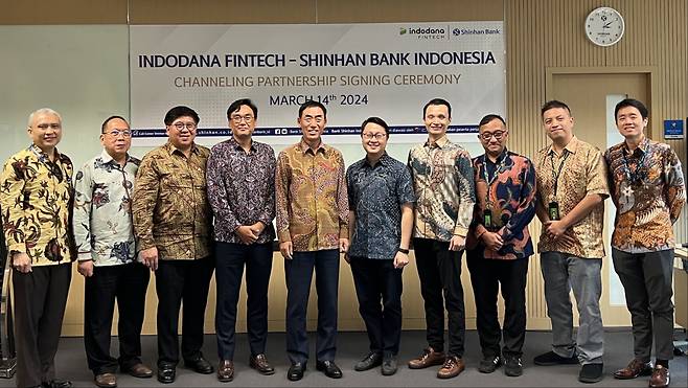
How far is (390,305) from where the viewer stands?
12.4ft

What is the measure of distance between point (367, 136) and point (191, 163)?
1.05m

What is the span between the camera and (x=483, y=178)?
376 cm

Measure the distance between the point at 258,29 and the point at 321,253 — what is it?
2.12m

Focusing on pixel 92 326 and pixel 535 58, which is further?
pixel 535 58

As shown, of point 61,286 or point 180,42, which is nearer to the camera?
point 61,286

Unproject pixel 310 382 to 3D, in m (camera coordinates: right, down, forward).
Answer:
(-0.20, 1.09, 3.66)

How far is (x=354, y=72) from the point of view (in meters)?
4.97

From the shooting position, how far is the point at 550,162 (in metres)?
3.79

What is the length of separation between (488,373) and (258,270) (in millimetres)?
1514

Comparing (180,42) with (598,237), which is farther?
(180,42)

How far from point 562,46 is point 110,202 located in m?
3.58

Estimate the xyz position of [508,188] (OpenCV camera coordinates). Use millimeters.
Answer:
(966, -31, 3691)

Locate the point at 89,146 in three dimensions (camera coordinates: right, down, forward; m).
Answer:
(-2.01, -0.37, 4.98)

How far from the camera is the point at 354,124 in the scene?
4.98 m

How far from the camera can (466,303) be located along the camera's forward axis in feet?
16.6

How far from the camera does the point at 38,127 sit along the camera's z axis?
11.2 feet

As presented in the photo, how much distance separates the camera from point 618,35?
16.3ft

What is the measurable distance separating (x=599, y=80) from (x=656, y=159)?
5.53 ft

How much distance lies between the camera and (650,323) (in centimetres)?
365

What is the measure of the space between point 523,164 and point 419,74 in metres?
1.54
